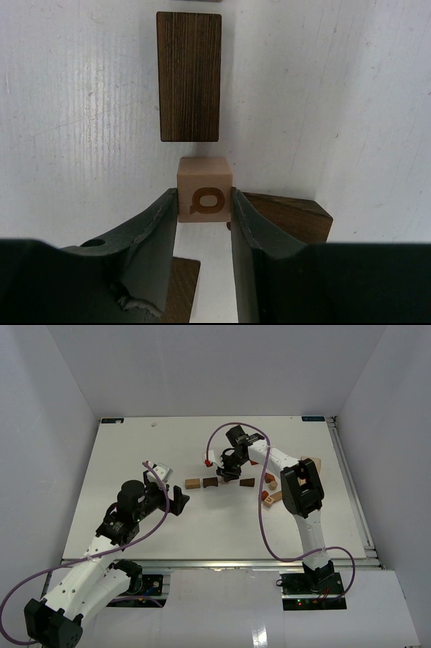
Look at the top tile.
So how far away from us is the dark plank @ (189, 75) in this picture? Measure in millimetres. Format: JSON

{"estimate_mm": 125}

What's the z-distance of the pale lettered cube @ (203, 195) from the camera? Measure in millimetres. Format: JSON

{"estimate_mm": 142}

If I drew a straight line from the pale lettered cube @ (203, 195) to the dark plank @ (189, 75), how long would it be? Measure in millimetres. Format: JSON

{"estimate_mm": 62}

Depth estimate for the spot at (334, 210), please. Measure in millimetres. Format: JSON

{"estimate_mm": 190}

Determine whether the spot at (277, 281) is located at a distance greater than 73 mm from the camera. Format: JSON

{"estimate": false}

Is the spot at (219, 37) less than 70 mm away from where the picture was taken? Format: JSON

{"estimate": false}

